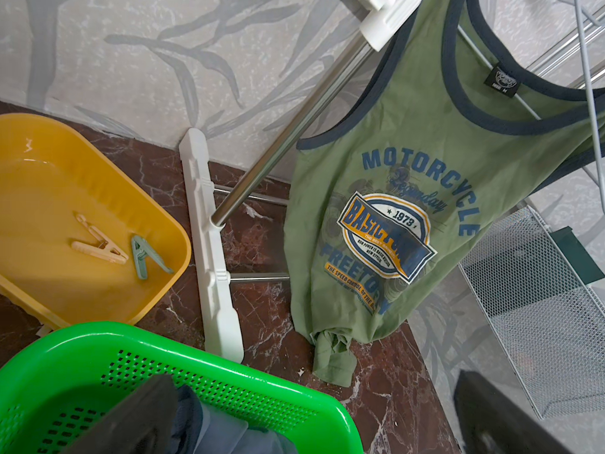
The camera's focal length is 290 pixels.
Q: How much approach distance remains between the fingertips and the green basket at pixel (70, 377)?
(A) 0.115 metres
(B) 0.034 metres
(C) 0.019 metres
(D) 0.063 metres
A: A
Q: distance left right from fingers to the yellow plastic tray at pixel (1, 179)?
(A) 0.356 metres to the right
(B) 0.356 metres to the left
A: B
Q: How much more must the gripper move forward for its fingers to be level with the yellow plastic tray?
(A) 0.094 metres
(B) 0.154 metres
(C) 0.254 metres
A: C
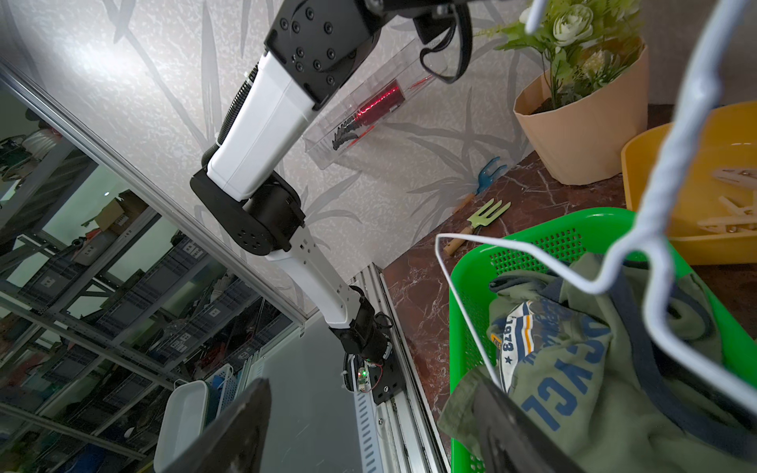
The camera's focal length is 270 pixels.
Q: How much approach distance remains between the fingertips and the green basket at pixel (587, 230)?
(A) 0.295 metres
(B) 0.061 metres
(C) 0.175 metres
(D) 0.104 metres
A: A
Q: distance left right from fingers to the green basket?
(A) 0.319 metres to the left
(B) 0.319 metres to the right
A: B
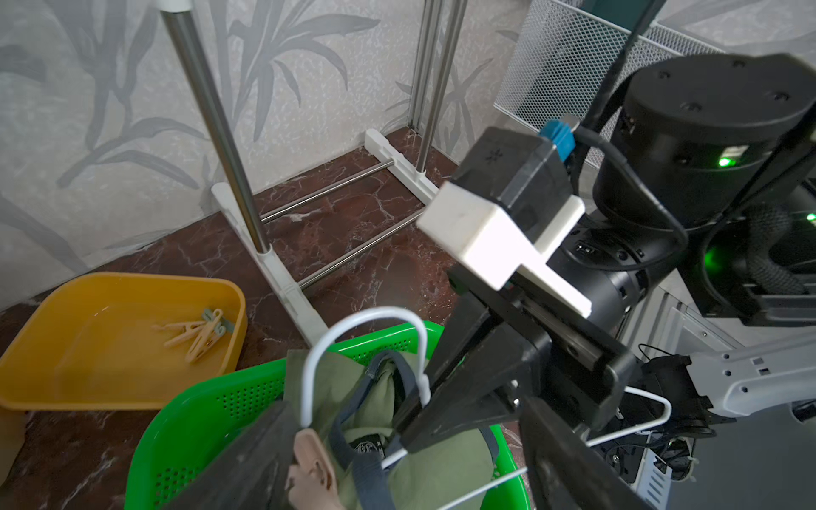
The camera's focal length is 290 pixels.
Q: How much approach distance remains between the fingertips and the green basket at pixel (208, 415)?
(A) 0.086 metres
(B) 0.047 metres
(C) 0.156 metres
(D) 0.026 metres
A: C
Q: distance left right from fingers to the green basket?
(A) 0.231 metres to the left
(B) 0.231 metres to the right
A: A
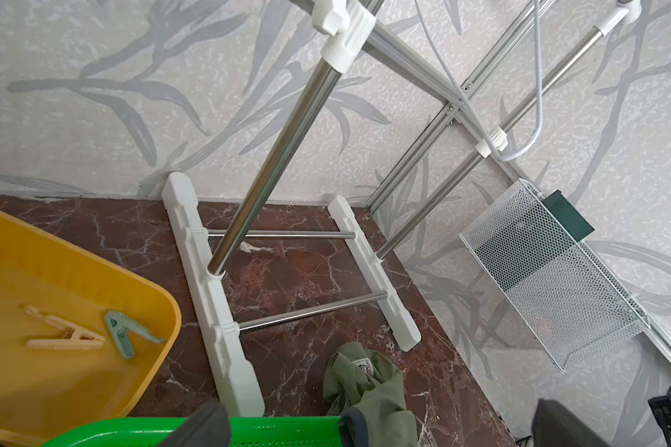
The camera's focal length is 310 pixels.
Q: How much approach distance remains between the fingertips and the yellow bin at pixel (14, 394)?
(A) 0.136 metres
(B) 0.227 metres
A: A
Q: distance left right from fingers to the yellow bin?
(A) 0.338 metres to the right
(B) 0.338 metres to the left
A: B
